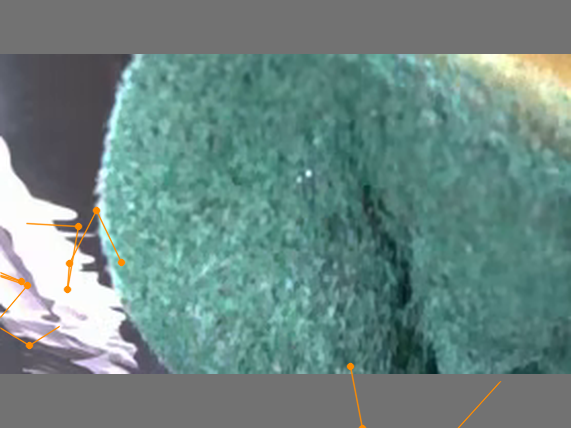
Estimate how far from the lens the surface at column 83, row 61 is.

3 inches.

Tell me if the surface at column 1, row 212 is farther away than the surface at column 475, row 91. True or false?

True.

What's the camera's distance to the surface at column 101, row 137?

4 inches.

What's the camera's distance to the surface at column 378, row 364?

3 inches.

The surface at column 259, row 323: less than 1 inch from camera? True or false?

False.

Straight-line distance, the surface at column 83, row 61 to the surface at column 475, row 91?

2 inches.

